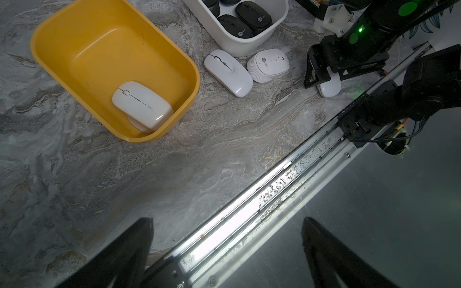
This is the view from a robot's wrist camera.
Straight-line range from the fingertips to the yellow bin @ [98, 46]: 0.40m.
The end effector points straight at the white mouse @ [223, 65] after shifting 0.01m left and 0.06m up.
Along where the gripper points, the separation between its tips and the white mouse @ [223, 65] is 0.29m.
